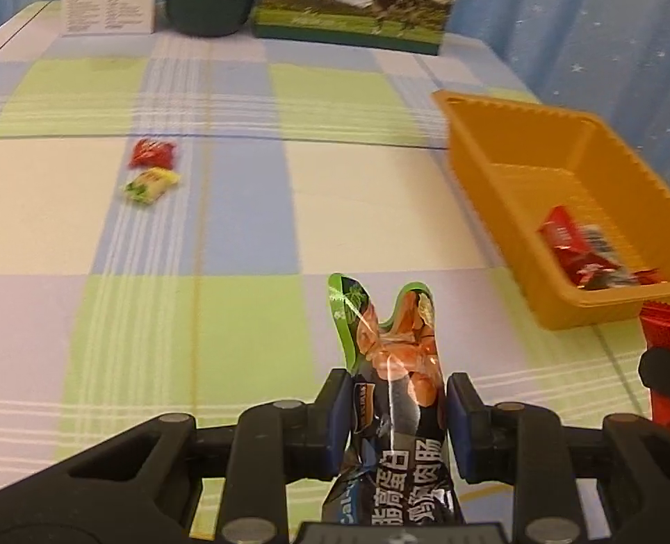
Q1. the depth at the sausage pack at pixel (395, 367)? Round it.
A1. About 15 centimeters.

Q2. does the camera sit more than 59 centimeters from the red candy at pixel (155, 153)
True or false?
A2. False.

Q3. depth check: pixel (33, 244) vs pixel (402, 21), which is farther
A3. Pixel (402, 21).

